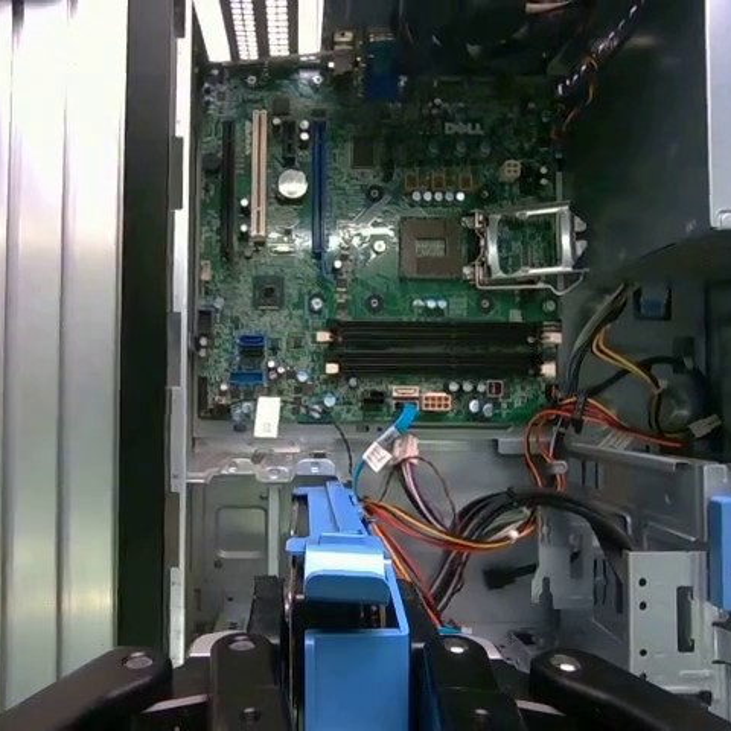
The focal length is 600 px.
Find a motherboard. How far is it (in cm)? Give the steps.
Position in the image: (381, 213)
Opposite edges: (381, 421), (386, 71)
Size in the image = sqrt((386 - 381)^2 + (421 - 71)^2) = 350 px
True size ≈ 23.3 cm
Depth = focal length * true size / size in the image = 600 * 23.3 / 350 = 39.9 cm
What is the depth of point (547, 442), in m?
0.402
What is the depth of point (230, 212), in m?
0.407
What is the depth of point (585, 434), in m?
0.374
